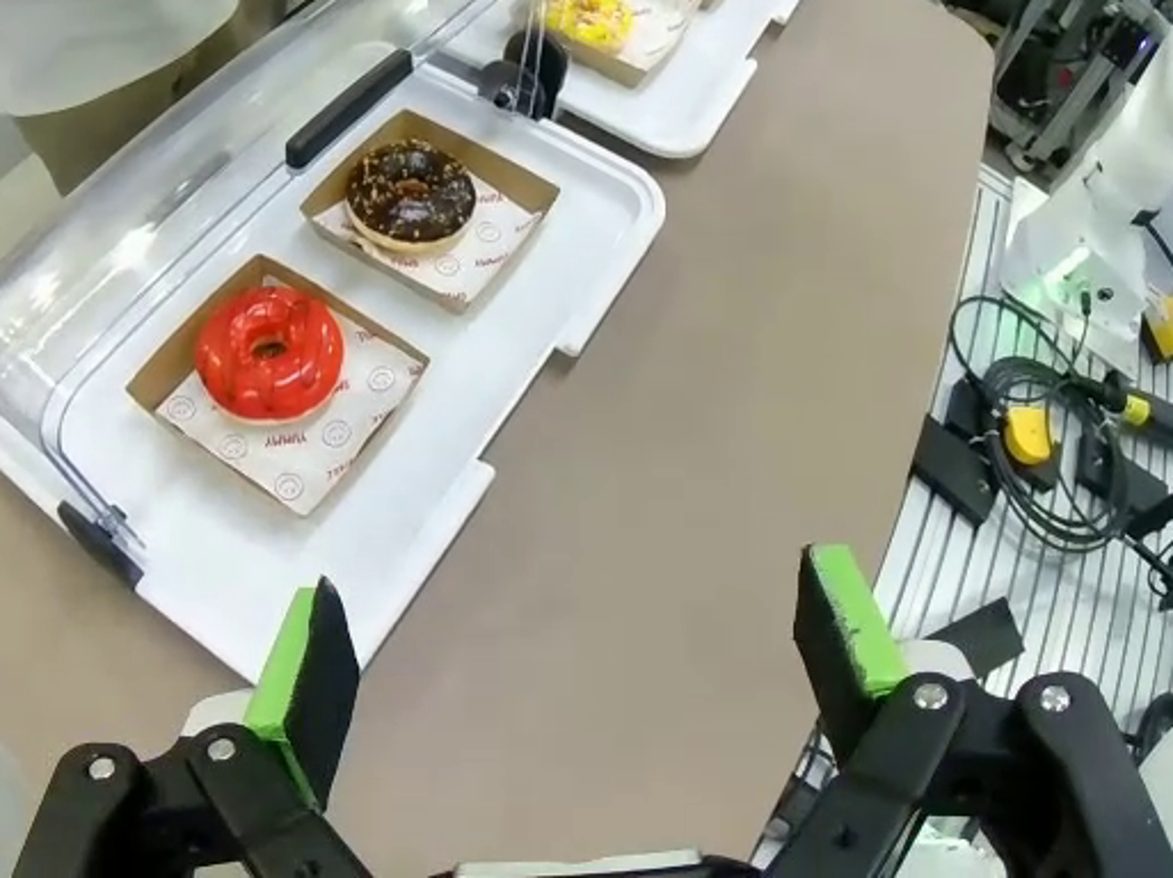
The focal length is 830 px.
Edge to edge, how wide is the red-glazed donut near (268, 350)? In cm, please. 9.1
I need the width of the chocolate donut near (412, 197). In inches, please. 3.5
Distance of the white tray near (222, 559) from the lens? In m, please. 0.452
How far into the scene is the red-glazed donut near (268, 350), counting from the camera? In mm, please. 499
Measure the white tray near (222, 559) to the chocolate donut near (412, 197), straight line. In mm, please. 277
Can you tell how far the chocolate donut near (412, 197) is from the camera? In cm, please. 57.5
